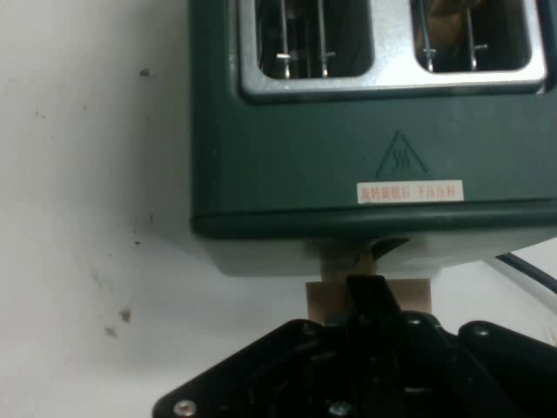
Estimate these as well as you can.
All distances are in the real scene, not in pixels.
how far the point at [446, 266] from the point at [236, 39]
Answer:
It's about 18.9 centimeters.
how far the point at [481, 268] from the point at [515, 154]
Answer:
It's about 17.7 centimeters.
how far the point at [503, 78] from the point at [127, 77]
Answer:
It's about 24.3 centimeters.
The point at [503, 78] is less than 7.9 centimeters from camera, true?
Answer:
Nope
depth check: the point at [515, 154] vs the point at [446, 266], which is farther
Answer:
The point at [446, 266] lies farther out.
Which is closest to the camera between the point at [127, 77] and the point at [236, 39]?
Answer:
The point at [236, 39] is closer.
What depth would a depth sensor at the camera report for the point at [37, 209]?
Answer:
Roughly 31.8 centimeters.
